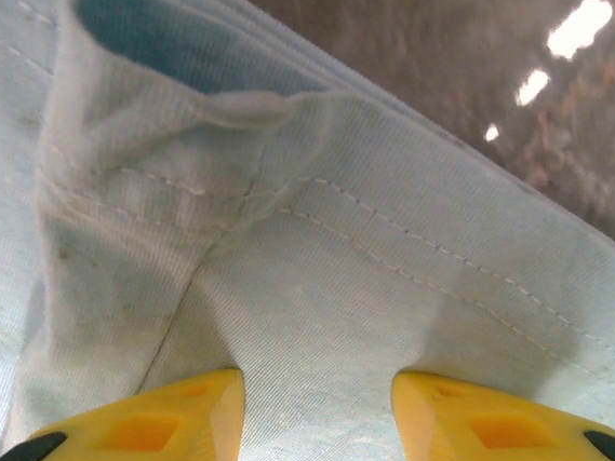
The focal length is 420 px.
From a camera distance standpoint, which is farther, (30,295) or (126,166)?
(30,295)

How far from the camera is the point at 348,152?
0.063 metres

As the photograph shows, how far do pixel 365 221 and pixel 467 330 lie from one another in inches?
1.13

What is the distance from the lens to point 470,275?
69mm

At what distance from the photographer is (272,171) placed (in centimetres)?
6.4

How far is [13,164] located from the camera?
2.78 inches

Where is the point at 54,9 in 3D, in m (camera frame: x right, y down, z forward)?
(-0.033, -0.029, 0.056)

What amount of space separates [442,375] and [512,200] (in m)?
0.039

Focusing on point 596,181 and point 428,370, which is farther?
point 428,370

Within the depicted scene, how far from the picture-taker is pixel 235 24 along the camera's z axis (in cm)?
5.5

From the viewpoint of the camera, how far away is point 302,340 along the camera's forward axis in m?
0.081

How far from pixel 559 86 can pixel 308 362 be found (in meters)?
0.063

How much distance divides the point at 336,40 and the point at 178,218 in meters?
0.036

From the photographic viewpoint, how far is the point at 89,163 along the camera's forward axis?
0.063 metres

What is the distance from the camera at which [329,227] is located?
2.72 inches

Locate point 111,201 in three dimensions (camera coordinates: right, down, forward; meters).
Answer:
(-0.030, -0.005, 0.066)

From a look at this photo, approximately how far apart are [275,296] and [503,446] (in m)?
0.047

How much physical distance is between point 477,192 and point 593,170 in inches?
0.66

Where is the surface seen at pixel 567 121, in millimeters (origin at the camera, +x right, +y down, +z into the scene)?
(36, -15, 56)

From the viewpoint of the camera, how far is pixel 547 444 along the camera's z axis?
61 mm
